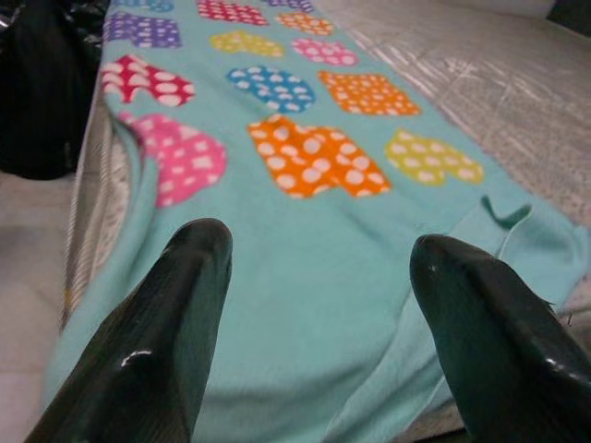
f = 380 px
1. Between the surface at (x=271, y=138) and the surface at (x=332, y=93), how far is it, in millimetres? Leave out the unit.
182
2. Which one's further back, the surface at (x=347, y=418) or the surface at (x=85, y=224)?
surface at (x=85, y=224)
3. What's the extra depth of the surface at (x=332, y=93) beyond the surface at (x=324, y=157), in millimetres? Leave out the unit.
139
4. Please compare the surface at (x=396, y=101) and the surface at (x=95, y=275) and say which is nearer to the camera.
surface at (x=95, y=275)
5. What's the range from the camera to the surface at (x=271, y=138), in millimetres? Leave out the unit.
432
